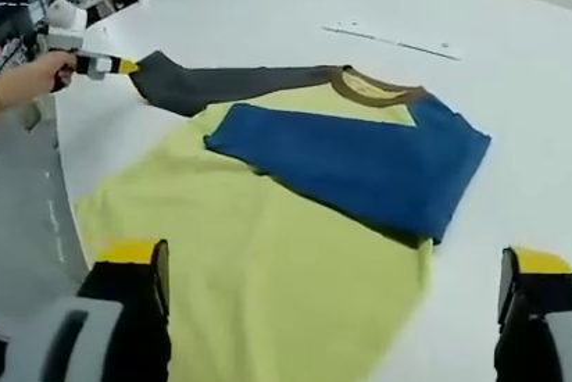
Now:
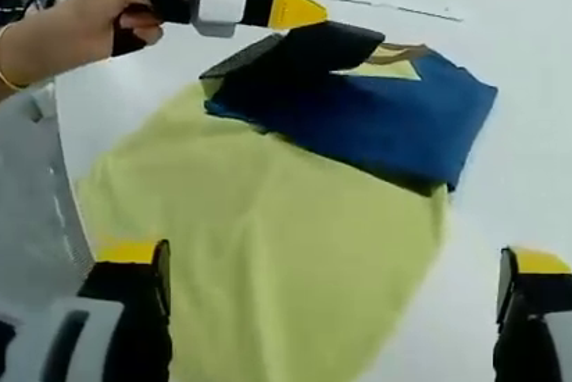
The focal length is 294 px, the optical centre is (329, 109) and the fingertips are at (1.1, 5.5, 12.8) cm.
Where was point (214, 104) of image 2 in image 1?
[213, 140]
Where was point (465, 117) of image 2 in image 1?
[457, 167]
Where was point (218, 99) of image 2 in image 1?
[218, 135]
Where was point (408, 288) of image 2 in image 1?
[391, 333]
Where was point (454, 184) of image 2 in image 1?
[440, 237]
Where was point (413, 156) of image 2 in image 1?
[402, 207]
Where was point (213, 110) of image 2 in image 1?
[212, 146]
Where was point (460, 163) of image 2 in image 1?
[447, 216]
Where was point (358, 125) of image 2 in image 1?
[351, 172]
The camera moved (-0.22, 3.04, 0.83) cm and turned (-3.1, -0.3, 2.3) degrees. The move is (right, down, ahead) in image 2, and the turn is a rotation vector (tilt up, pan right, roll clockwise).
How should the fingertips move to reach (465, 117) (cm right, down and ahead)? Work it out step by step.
Same point in image 1: (457, 167)
Lens distortion: too large to triangulate
Depth by eye ≈ 25.7 cm
Right of the camera ≈ 12.9 cm
Down from the camera ≈ 0.8 cm
Offset = (right, down, depth) − fingertips = (12.9, 0.8, 25.7) − (1.1, 5.5, 12.8) = (11.8, -4.7, 12.9) cm
If I closed now, would that point be between the fingertips? no
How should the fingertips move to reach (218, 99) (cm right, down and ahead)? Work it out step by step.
Same point in image 1: (218, 135)
Lens distortion: too large to triangulate
Depth by eye ≈ 34.0 cm
Right of the camera ≈ -13.5 cm
Down from the camera ≈ -1.2 cm
Offset = (right, down, depth) − fingertips = (-13.5, -1.2, 34.0) − (1.1, 5.5, 12.8) = (-14.6, -6.7, 21.2) cm
If I closed now, would that point be between the fingertips? no
